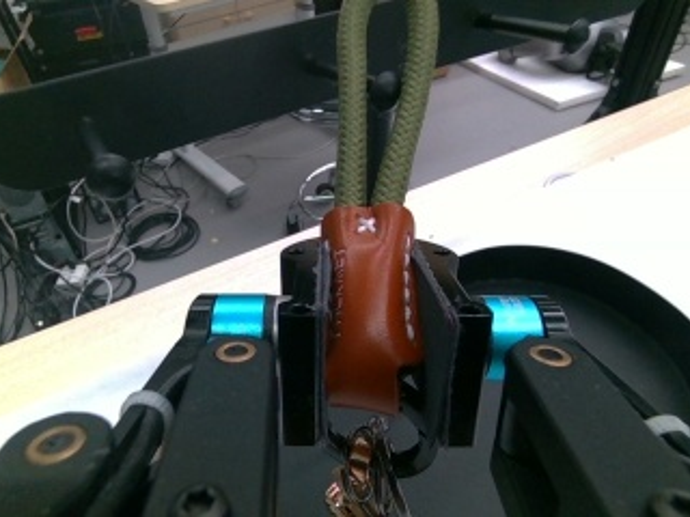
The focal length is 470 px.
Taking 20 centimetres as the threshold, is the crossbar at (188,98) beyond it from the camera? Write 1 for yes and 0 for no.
0
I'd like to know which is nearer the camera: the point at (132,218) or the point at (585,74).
the point at (132,218)
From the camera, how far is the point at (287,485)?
22.7 centimetres
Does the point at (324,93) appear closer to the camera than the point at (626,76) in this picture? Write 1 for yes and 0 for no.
1
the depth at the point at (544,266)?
30.9 centimetres
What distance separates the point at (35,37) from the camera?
209.5 centimetres
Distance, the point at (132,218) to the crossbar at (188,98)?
155.9 centimetres
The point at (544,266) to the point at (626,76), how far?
124.7 centimetres
